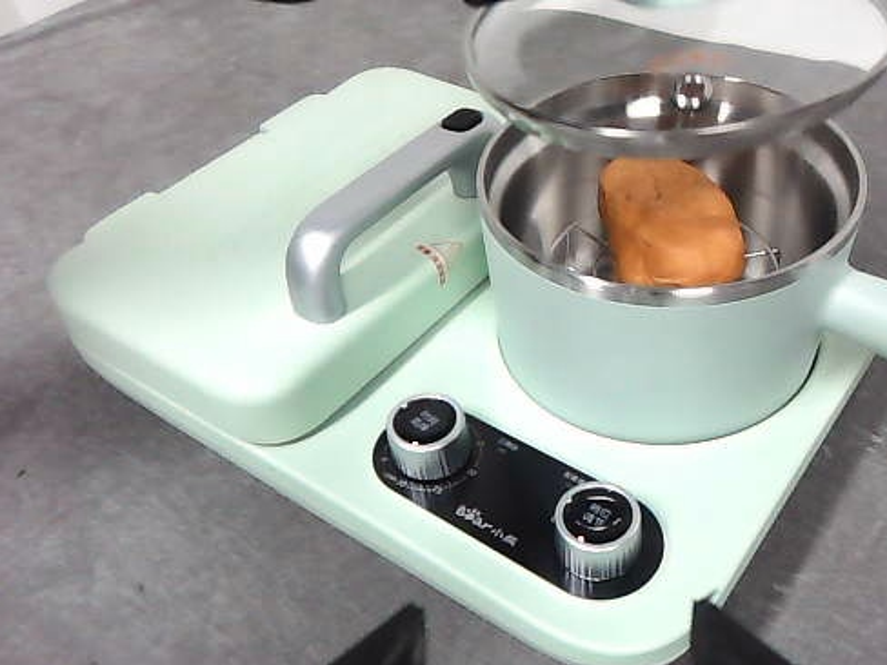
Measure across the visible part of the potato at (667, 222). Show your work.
Real size ~ 5.8 cm
Edge pixels: (602, 222), (740, 222)
Apparent size = 740 - 602 = 138 px
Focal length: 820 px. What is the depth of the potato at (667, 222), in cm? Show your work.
Depth = focal length * real size / apparent size = 820 * 5.8 / 138 = 34.5 cm
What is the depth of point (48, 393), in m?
0.47
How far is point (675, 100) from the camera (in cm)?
38.6
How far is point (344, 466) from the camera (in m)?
0.35
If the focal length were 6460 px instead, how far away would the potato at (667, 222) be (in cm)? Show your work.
Depth = focal length * real size / apparent size = 6460 * 5.8 / 138 = 271.5 cm
